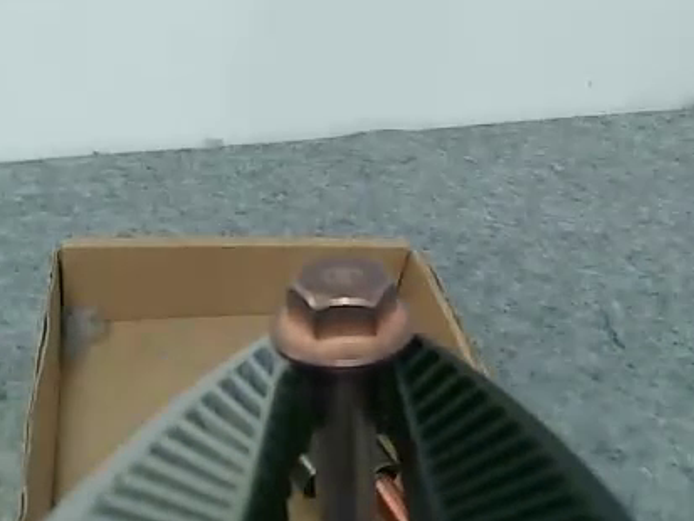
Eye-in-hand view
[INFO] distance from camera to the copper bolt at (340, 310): 0.114 m
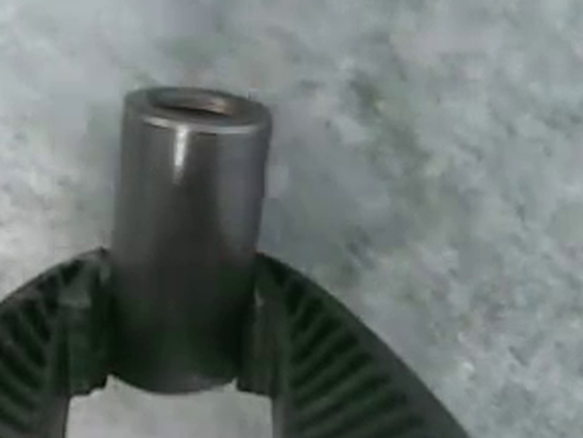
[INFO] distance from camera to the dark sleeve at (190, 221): 0.108 m
